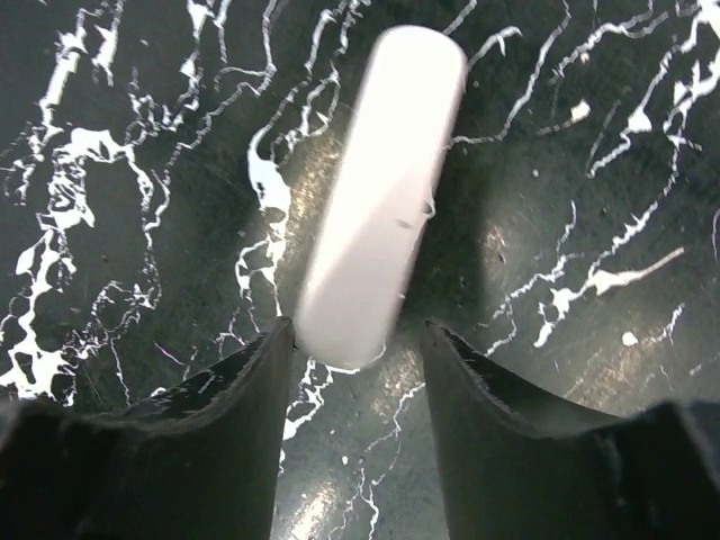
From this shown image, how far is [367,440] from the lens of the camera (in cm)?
20.1

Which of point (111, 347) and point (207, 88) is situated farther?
point (111, 347)

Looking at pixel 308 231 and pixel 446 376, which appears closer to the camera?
pixel 446 376

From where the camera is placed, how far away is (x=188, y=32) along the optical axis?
0.173 metres

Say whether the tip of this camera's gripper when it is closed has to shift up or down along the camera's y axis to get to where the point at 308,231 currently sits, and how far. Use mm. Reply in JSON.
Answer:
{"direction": "up", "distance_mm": 37}

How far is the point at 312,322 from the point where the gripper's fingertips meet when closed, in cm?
3.0

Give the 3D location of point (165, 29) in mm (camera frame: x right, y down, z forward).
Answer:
(-79, -98, 174)

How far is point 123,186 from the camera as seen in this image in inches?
7.53

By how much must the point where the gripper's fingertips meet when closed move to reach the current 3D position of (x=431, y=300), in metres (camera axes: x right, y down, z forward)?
(0.029, -0.009, 0.034)

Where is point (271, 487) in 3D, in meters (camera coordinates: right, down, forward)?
(-0.026, 0.059, 0.121)

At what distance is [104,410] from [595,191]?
24.5 cm

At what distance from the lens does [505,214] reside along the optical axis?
0.171 meters

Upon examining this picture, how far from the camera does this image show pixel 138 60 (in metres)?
0.179

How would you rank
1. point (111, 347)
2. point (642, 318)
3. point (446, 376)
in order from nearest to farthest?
point (446, 376)
point (642, 318)
point (111, 347)

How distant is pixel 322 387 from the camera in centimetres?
19.9

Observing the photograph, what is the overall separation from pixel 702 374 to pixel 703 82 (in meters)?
0.110

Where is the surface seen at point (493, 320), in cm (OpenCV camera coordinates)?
(5.3, 1.9, 18.1)

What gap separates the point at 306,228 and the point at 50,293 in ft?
0.432

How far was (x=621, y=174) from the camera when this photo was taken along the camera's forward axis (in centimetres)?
16.2

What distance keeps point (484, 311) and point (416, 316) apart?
1.09 inches

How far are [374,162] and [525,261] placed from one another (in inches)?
2.83

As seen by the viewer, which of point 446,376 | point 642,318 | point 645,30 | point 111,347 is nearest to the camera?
point 446,376

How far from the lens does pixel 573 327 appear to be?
17.7 cm

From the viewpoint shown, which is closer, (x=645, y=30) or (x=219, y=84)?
(x=645, y=30)

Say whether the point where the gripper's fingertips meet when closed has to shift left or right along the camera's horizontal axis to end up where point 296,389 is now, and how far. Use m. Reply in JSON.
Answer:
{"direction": "left", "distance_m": 0.029}

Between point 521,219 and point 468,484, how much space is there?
109 millimetres

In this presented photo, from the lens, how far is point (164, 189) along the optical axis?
189 mm
